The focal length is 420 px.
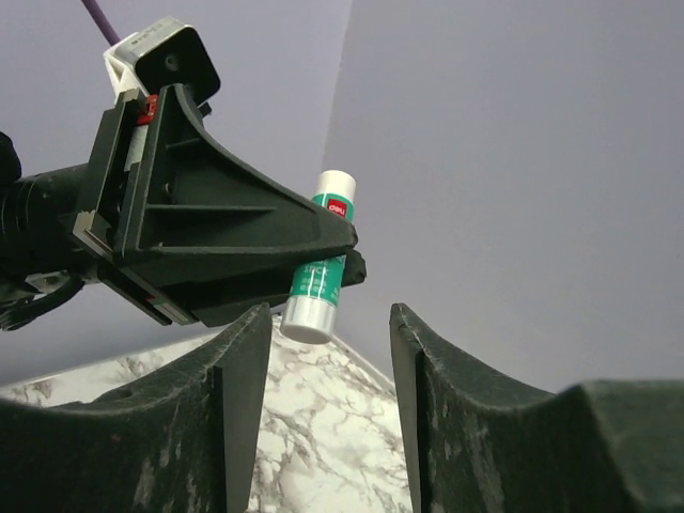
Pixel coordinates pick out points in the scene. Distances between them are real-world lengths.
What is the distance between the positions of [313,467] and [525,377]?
336 mm

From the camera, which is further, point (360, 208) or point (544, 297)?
point (360, 208)

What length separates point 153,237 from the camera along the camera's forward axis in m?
0.158

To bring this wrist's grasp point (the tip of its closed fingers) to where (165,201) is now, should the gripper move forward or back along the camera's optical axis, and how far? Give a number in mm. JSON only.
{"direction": "forward", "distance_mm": 21}

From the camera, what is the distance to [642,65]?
0.470 meters

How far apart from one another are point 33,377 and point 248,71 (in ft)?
1.926

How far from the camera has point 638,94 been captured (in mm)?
478

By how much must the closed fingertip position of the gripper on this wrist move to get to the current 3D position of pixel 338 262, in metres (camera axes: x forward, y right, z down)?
(0.015, 0.003, -0.018)

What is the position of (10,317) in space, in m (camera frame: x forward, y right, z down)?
(0.199, -0.161, 0.028)

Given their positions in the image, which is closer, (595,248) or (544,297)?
(595,248)

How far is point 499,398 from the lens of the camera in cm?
6.8

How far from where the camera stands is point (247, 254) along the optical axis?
153mm

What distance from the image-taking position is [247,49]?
65.2 centimetres

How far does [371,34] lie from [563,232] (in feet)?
1.526

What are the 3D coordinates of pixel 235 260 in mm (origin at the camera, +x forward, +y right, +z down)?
(154, -40, 0)

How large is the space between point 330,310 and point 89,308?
2.131 feet

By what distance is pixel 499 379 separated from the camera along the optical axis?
81 millimetres

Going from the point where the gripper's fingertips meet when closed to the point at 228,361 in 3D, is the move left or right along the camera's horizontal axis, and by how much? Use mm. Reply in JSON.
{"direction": "left", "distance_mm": 23}

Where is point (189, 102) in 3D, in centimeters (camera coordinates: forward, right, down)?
(19.4, -7.2, -7.3)

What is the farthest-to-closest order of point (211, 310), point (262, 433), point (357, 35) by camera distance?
point (357, 35)
point (262, 433)
point (211, 310)

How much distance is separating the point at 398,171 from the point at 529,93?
24.3 centimetres

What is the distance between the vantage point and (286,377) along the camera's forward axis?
0.739m

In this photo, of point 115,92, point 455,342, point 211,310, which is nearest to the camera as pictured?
point 211,310

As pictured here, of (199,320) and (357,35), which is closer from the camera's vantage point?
(199,320)

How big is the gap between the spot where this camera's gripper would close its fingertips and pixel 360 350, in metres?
0.736

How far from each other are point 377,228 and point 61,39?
53.5 cm

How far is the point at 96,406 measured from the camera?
63 mm
